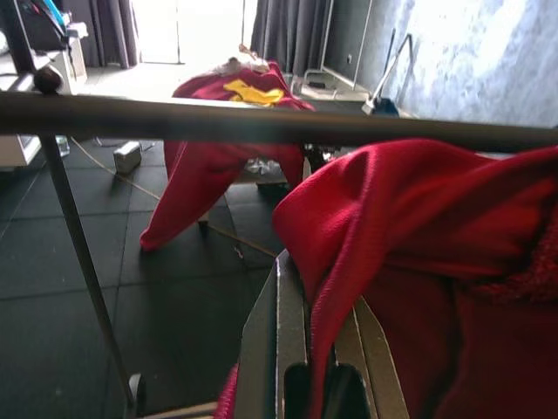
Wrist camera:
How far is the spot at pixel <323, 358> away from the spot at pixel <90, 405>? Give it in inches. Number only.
40.7
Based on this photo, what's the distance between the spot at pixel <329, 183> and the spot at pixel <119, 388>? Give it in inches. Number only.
39.5
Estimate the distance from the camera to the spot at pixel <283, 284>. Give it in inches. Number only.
3.0
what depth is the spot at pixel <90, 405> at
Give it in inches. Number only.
34.0
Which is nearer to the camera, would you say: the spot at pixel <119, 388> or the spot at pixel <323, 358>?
spot at pixel <323, 358>
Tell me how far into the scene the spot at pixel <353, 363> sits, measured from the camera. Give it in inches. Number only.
2.6
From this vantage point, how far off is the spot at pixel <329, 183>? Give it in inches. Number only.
3.5
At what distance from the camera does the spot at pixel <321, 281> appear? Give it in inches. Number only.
2.9
